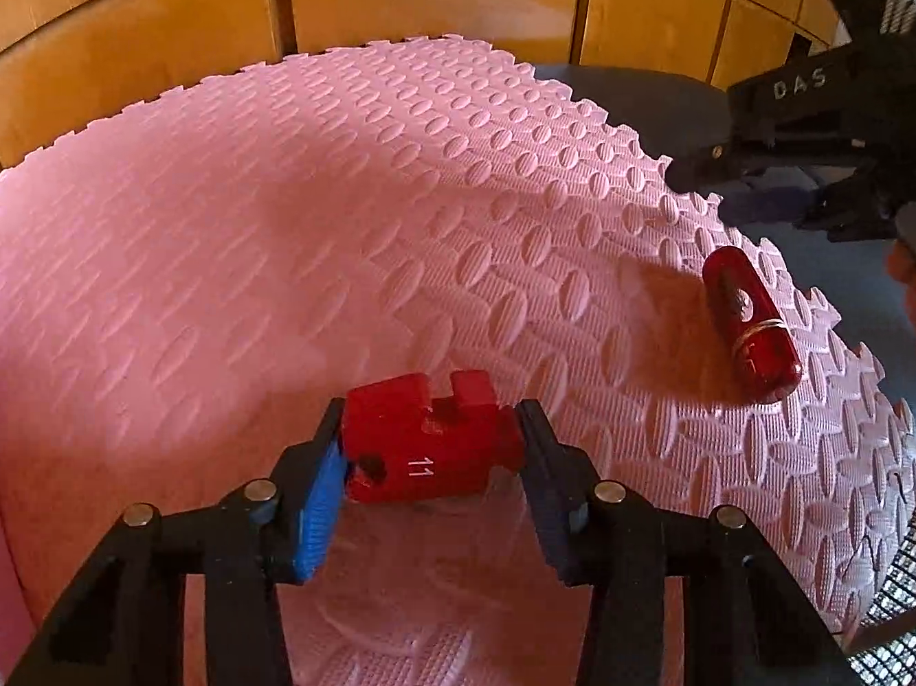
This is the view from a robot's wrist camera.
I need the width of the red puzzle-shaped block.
0.044m

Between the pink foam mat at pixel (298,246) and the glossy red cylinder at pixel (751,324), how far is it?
0.195m

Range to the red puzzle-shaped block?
0.099m

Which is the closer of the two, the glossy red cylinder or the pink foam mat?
the glossy red cylinder

